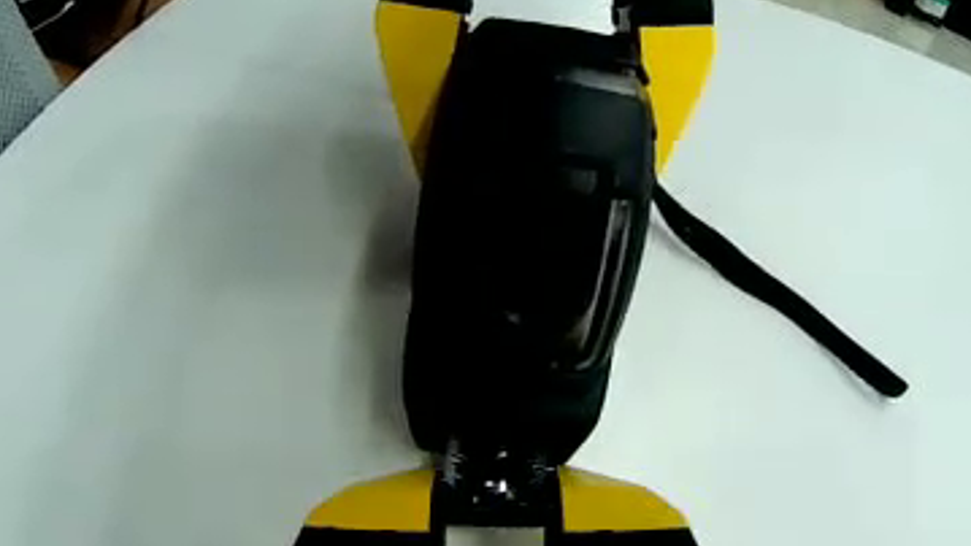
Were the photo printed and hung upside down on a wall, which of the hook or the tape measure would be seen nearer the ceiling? the hook
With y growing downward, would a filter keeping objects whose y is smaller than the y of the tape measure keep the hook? no
